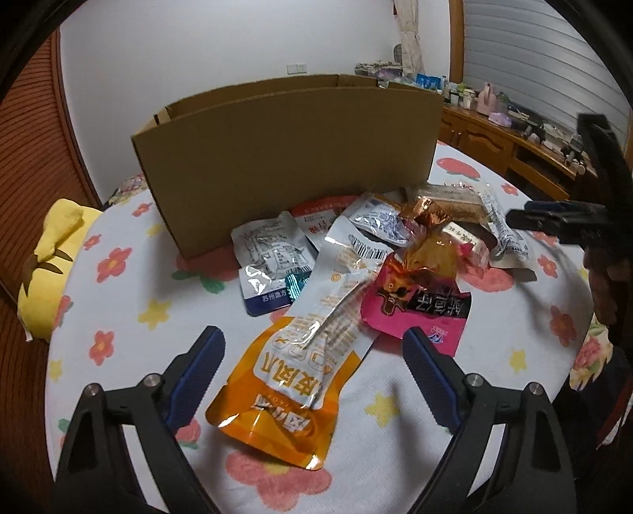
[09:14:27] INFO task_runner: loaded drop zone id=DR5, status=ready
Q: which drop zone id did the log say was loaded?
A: the log says drop zone DR5 was loaded.
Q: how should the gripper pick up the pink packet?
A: pinch it gently by an edge so the wrapper doesn't tear or the contents get crushed.
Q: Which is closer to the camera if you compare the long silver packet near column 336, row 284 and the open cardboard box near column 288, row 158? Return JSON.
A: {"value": "long silver packet"}
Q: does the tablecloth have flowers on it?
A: yes, it does
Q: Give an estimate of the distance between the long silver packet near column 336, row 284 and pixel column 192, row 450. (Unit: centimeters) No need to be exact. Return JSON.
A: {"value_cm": 14}
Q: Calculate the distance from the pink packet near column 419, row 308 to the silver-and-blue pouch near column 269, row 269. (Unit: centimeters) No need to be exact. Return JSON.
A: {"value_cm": 11}
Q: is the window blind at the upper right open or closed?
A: closed
